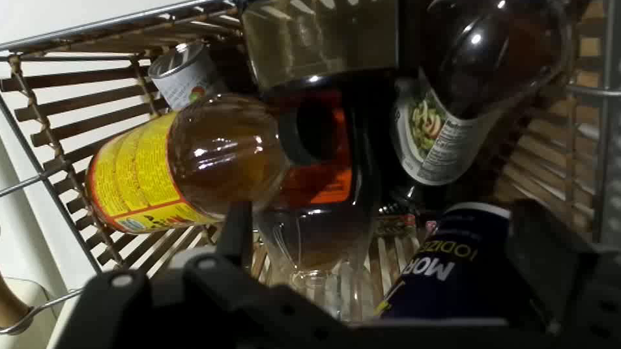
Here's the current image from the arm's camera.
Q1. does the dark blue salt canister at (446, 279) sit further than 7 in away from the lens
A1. Yes

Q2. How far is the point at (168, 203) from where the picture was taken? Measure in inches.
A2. 10.2 in

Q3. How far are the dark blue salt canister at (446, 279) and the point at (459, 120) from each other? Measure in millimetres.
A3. 92 mm

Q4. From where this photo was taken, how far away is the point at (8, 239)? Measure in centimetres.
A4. 49.3 cm

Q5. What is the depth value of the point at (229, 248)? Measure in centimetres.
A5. 12.5 cm

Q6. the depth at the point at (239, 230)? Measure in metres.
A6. 0.134 m

